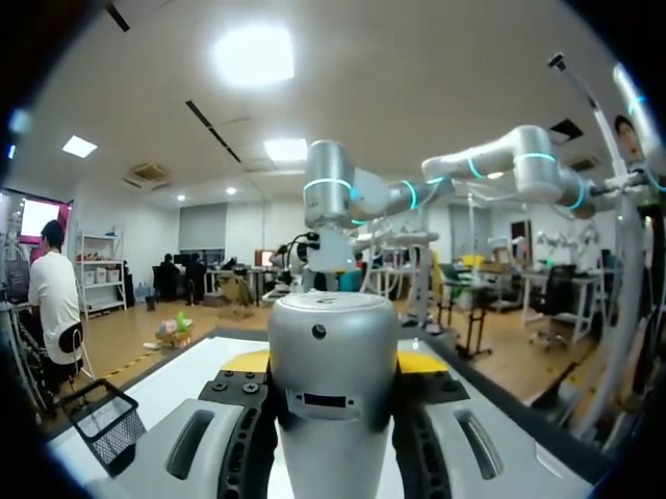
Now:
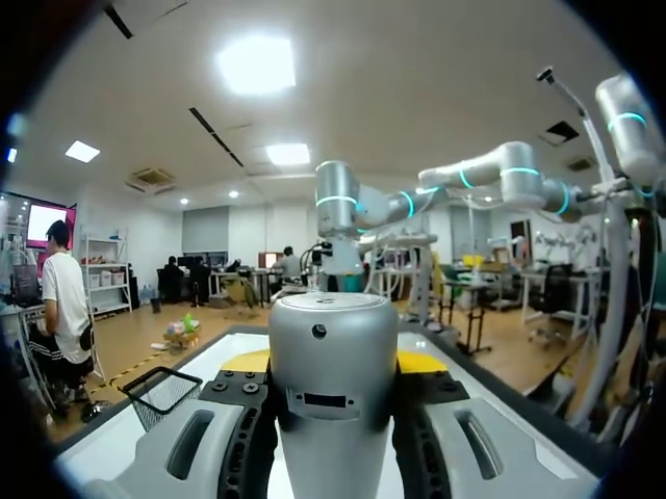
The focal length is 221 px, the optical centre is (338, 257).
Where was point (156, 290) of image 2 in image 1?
[152, 288]
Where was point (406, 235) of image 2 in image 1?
[406, 233]
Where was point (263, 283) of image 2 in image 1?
[259, 281]
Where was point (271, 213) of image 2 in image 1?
[269, 210]
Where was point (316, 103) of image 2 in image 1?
[315, 97]
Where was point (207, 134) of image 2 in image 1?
[204, 128]
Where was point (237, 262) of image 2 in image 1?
[233, 260]
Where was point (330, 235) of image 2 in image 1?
[319, 225]
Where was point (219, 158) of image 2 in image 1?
[215, 153]
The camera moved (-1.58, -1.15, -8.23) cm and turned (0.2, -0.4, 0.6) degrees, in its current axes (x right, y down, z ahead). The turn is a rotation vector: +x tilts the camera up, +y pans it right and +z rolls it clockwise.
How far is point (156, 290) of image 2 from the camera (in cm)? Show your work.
Match in image 1: (152, 288)
Lens distortion: too large to triangulate
Depth by eye ≈ 389.6 cm
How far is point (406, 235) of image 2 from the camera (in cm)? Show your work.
Match in image 1: (406, 233)
Lens distortion: small
Corrected for the turn = (406, 233) rotated by (-0.2, 0.4, -0.6) degrees = (407, 233)
Parallax in y = 233 - 235 = -2 px, too small to triangulate
Depth by eye ≈ 199.3 cm
